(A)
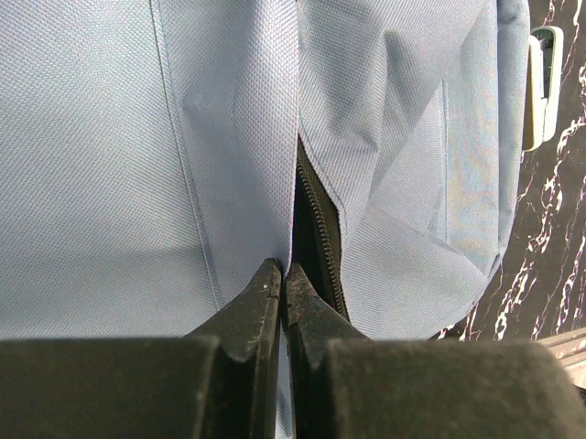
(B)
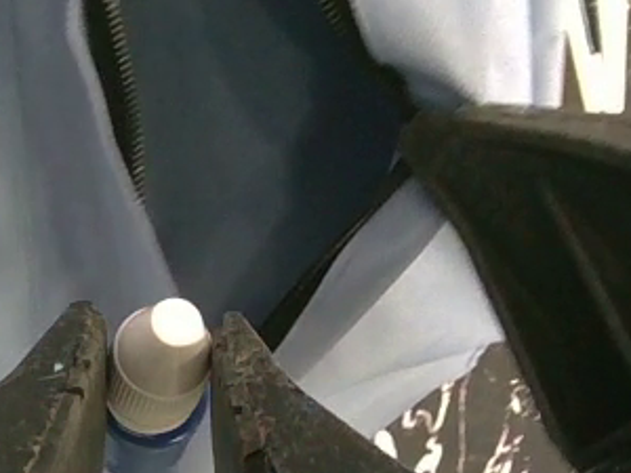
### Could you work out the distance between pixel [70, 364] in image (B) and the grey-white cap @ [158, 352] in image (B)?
1.6 cm

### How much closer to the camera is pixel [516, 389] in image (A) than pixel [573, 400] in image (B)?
15.1 cm

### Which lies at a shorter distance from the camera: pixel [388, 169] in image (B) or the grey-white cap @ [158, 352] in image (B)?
The grey-white cap @ [158, 352] in image (B)

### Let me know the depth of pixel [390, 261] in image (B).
21.9 cm

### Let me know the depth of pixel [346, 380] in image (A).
3.2 cm

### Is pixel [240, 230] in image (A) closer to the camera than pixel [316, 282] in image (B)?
Yes

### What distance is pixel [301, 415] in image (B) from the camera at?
9.9 cm

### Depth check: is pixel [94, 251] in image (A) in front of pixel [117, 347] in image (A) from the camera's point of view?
No

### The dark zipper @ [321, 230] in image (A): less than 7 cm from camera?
No

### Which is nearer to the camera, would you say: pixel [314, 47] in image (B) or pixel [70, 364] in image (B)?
Pixel [70, 364] in image (B)

